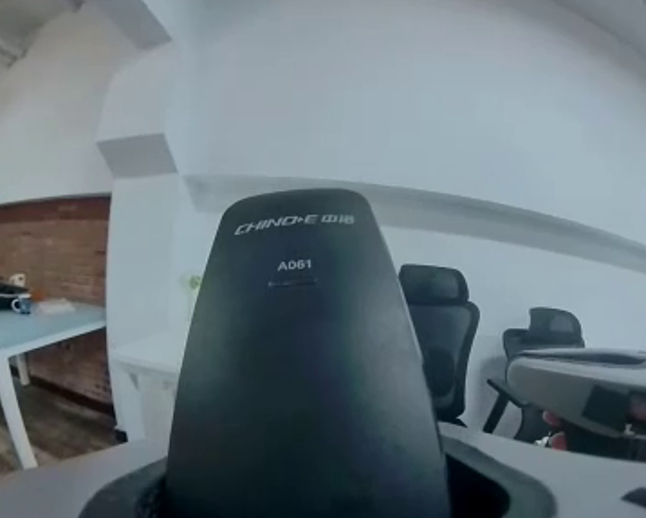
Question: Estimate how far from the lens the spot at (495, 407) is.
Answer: Around 89 cm.

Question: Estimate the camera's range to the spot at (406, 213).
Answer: 129 cm, roughly.

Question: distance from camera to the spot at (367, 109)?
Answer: 115 cm.

